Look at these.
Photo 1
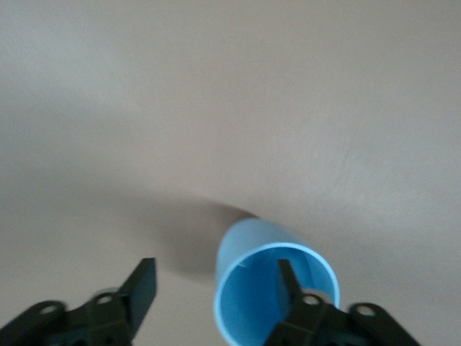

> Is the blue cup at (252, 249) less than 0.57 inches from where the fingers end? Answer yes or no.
no
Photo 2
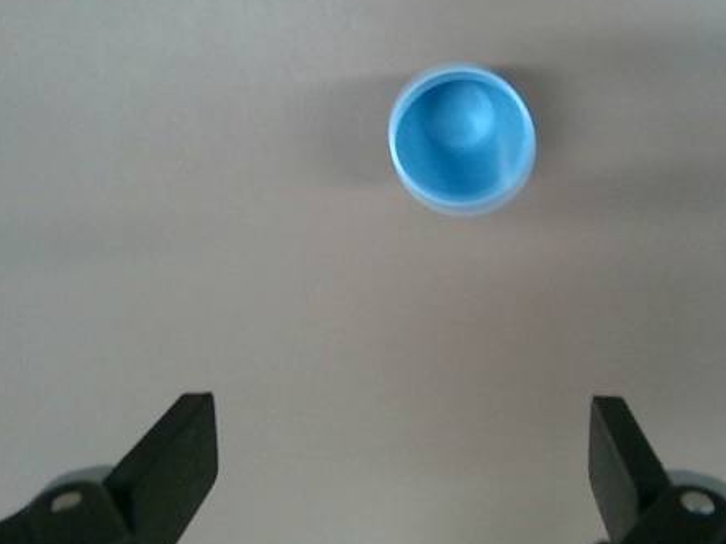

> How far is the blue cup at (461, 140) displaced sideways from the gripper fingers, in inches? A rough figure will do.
right 1 inch
